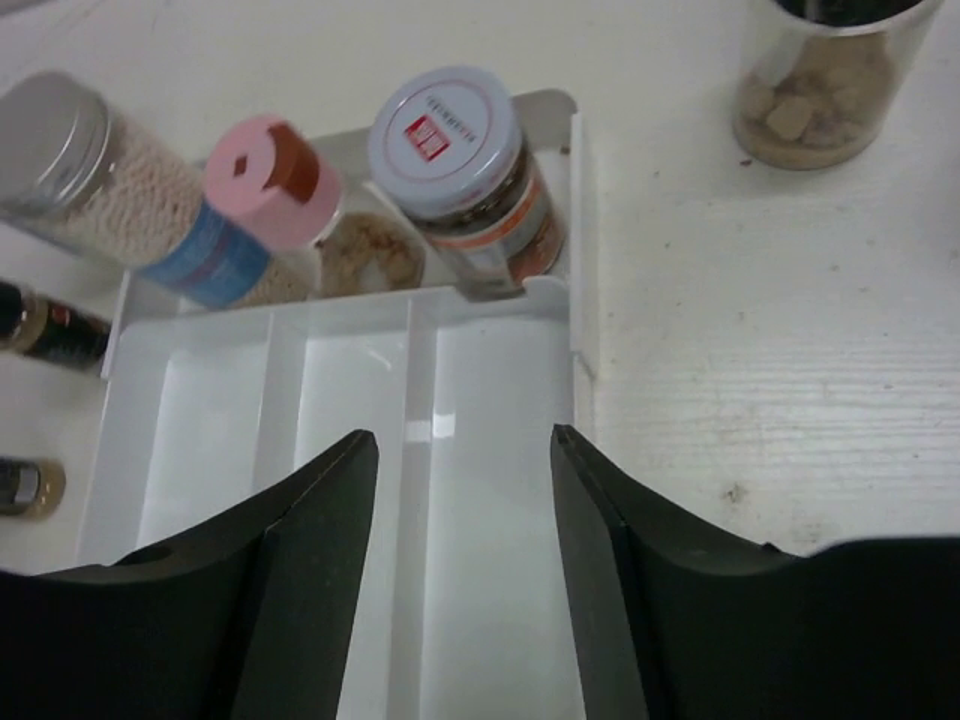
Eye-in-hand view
Is the gap between the fingertips and the red-marked white lid located at (444, 143) smaller than 0.32m? Answer in JSON.
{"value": true}
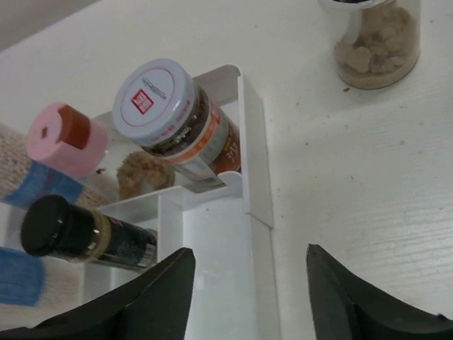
Is the gap between the fingertips and the white printed lid smaller than 0.062m? Answer in JSON.
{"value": false}
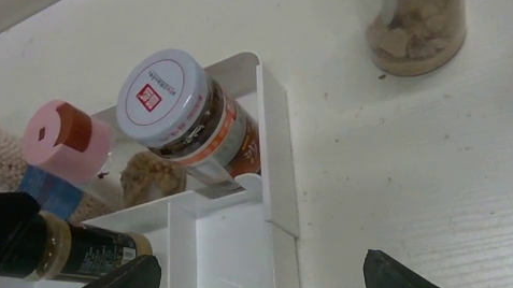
Is the gap between the fingertips and the white printed lid located at (164, 94) smaller than 0.084m? Answer in JSON.
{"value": false}
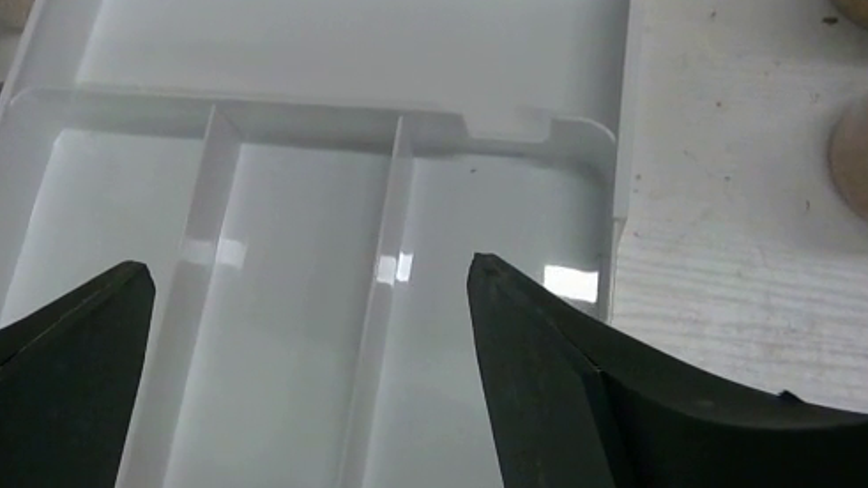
Is the gap between the fingertips and the white plastic tray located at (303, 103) smaller than 0.08m? Answer in JSON.
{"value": false}
